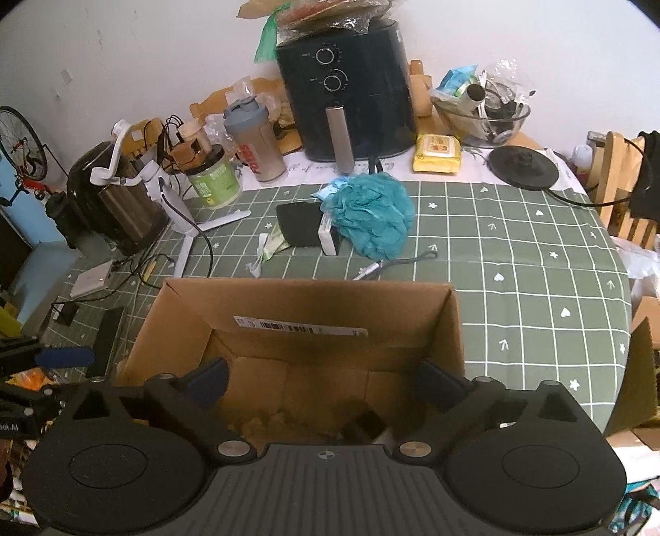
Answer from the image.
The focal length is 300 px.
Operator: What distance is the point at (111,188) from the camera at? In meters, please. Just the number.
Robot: 0.524
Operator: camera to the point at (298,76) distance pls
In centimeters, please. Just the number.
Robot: 47.8
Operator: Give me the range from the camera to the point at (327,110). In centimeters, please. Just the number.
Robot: 47.8
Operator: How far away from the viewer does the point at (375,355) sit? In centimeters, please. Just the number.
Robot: 29.7
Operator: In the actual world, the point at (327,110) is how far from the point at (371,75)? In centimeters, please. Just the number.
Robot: 10.7
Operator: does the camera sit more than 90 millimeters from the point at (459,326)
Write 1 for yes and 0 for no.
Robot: 1
